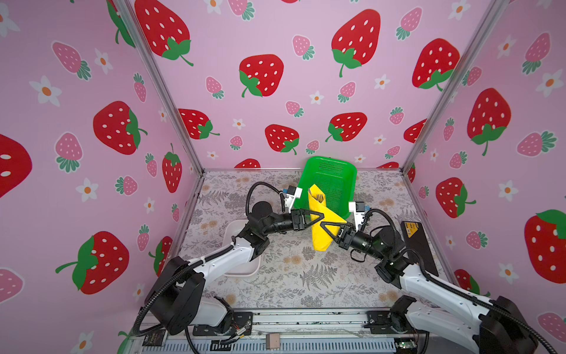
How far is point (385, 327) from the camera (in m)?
0.740
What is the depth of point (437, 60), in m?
0.849
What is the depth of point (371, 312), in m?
0.770
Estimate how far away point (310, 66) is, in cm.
86.1
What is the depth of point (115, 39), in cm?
68.4
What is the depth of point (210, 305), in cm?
55.9
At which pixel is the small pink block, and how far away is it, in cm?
(272, 340), 70.1 cm
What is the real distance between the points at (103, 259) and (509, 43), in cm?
140.2
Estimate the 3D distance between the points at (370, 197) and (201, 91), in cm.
94.3
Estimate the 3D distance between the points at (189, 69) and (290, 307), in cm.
98.6
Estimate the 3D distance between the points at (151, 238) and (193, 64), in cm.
70.3
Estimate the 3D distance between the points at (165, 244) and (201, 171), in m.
0.465
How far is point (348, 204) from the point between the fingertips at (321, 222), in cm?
10.2
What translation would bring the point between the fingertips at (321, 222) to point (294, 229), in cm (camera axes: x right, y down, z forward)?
-8.9, 1.1, -5.1
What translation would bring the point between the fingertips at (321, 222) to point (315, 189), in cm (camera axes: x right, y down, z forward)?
-1.7, -10.5, 2.6
